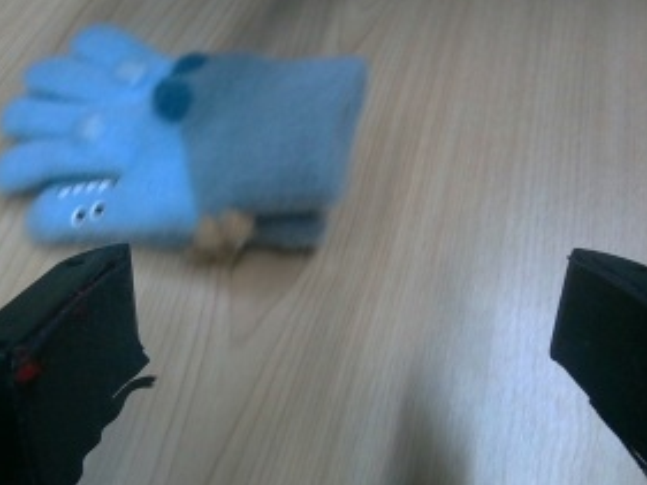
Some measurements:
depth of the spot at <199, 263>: 17 centimetres
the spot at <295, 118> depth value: 15 centimetres
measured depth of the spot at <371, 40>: 22 centimetres
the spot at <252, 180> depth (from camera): 14 centimetres
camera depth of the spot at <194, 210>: 15 centimetres
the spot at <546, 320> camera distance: 15 centimetres
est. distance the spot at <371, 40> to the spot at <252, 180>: 11 centimetres
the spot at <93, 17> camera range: 23 centimetres
